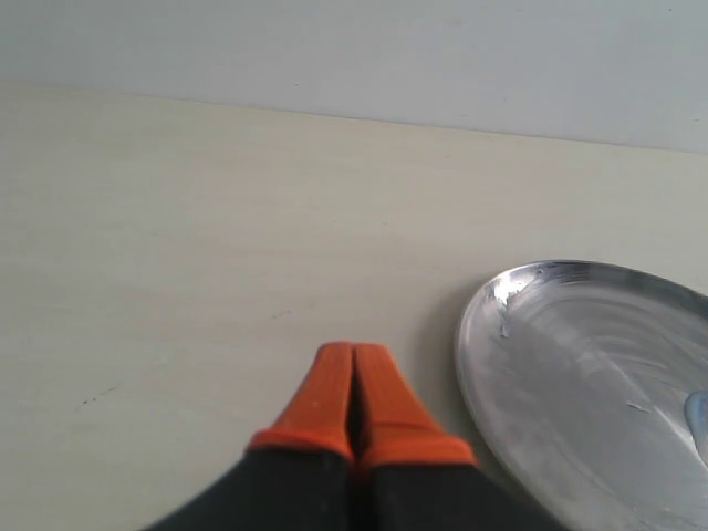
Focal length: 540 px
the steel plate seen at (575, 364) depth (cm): 36.2
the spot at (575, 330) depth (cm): 38.9
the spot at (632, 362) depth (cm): 37.0
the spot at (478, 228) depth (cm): 49.3
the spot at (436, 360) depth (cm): 35.9
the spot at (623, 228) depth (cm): 51.5
